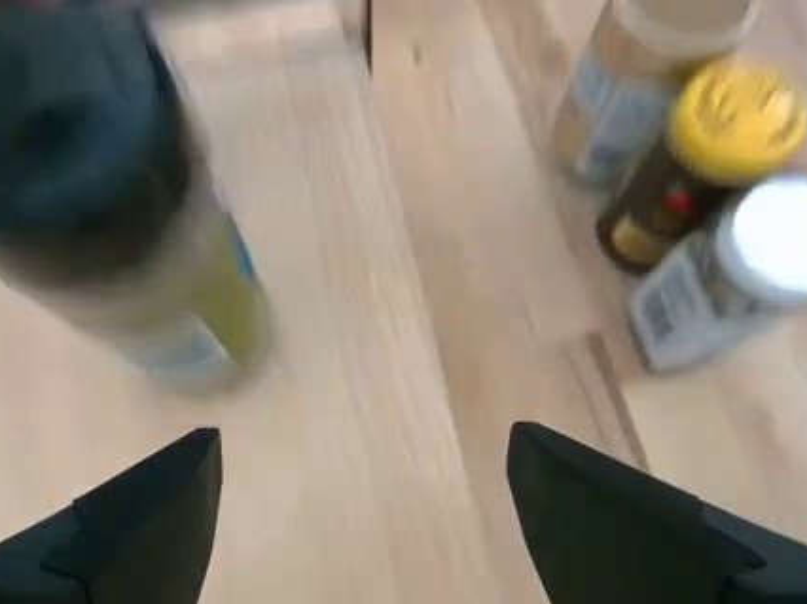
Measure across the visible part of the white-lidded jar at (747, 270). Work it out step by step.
Real size ≈ 4.5 cm
Opposite edges: (720, 217), (772, 319)
Size in the image = √((772 - 720)² + (319 - 217)²) = 114 px
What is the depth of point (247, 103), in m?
0.214
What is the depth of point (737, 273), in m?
0.230
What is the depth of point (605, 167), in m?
0.324
